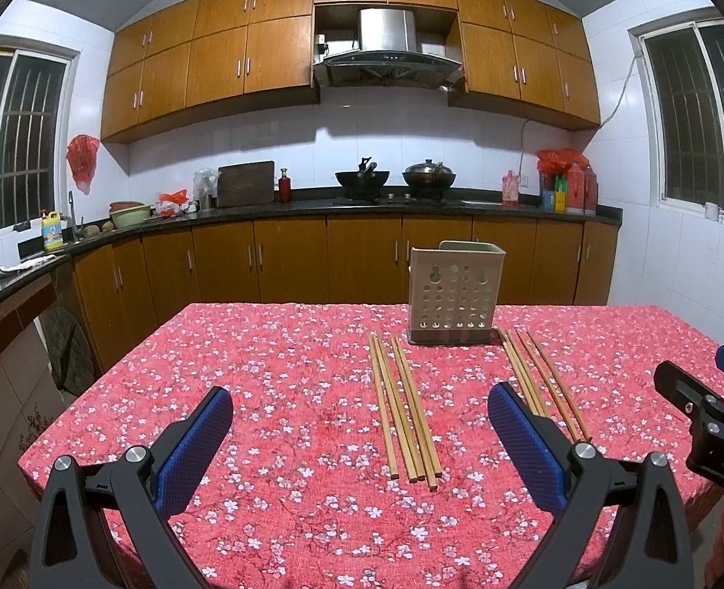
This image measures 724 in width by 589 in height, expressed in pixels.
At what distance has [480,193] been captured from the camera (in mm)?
2004

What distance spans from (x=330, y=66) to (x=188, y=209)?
1.35 meters

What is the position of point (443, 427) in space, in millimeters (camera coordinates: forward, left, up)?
(281, -82, -134)

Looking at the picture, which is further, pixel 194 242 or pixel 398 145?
pixel 398 145

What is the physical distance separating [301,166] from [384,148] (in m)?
0.57

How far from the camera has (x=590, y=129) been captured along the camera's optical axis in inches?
62.98

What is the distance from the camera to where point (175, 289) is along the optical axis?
1583mm

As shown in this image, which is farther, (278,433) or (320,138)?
(320,138)

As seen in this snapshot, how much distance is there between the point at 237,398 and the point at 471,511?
273 mm

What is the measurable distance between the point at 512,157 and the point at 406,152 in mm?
817

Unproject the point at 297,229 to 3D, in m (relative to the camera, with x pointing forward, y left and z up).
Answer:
(1.501, 0.326, 0.327)

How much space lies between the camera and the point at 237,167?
1864 mm

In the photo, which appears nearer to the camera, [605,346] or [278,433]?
[278,433]

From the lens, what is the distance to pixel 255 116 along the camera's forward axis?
5.910ft

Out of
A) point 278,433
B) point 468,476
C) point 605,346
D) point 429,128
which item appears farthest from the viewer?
point 429,128

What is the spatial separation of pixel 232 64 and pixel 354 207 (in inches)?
48.20

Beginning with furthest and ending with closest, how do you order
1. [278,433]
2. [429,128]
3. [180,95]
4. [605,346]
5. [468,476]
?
[429,128] > [180,95] > [605,346] > [278,433] > [468,476]

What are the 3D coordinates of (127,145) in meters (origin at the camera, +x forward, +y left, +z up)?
(1.753, 1.929, 1.234)

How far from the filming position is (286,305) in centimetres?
59.0

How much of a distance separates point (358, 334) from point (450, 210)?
1.22 meters

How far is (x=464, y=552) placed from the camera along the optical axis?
14.9cm

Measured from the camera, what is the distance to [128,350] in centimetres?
135.2

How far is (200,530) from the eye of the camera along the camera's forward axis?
6.16 inches
